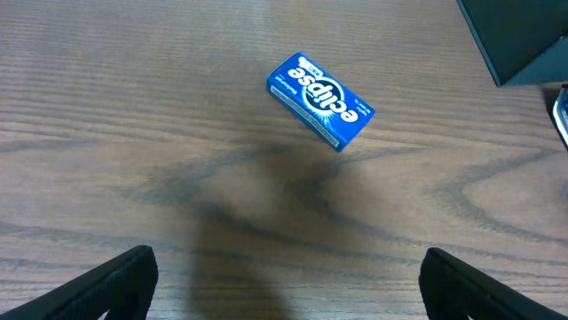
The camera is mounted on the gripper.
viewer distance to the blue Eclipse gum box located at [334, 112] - 20.6 cm
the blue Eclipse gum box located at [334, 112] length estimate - 7.7 cm
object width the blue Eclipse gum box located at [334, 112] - 3.9 cm
